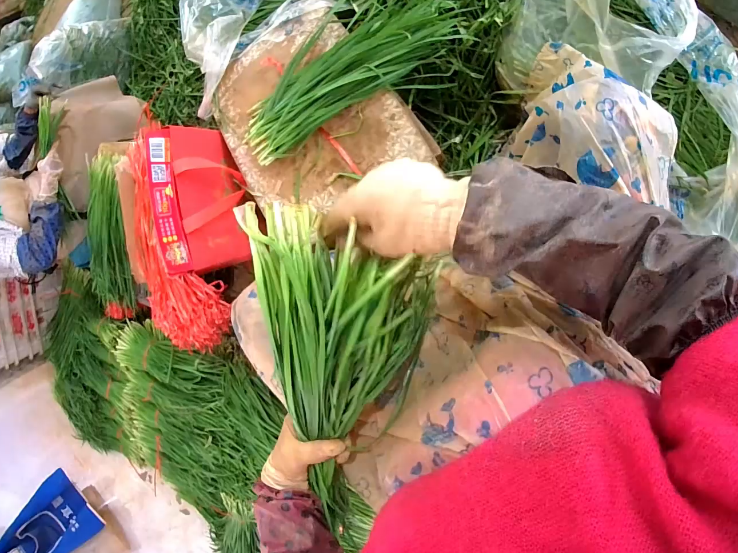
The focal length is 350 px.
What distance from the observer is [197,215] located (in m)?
0.57

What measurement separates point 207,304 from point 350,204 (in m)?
0.40

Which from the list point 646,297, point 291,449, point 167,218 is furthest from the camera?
point 167,218

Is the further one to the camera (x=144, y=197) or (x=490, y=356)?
(x=144, y=197)

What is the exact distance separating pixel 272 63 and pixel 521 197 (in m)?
0.57

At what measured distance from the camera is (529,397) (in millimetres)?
247

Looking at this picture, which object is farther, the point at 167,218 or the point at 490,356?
the point at 167,218

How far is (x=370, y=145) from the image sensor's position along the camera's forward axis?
0.55 metres

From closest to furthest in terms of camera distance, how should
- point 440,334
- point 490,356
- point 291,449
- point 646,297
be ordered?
point 646,297 < point 490,356 < point 291,449 < point 440,334

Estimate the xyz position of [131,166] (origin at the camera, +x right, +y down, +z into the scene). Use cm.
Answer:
(-47.1, -22.3, 55.0)

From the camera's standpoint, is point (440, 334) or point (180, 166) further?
point (180, 166)

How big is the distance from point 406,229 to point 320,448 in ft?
0.83

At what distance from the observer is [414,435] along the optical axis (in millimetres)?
307

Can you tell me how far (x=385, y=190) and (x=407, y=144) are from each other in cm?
30.3

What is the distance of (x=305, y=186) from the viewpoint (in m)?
0.61

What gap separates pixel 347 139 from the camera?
56.5cm

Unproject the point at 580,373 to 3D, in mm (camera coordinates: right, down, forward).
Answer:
(173, 78, 241)

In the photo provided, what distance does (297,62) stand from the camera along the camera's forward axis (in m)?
0.51

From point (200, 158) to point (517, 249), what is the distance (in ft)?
1.96

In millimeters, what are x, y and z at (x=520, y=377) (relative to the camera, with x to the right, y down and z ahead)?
(124, 82, 261)

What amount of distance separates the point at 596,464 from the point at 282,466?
33.3cm

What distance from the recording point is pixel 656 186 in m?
0.27

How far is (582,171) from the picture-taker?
31.1 centimetres
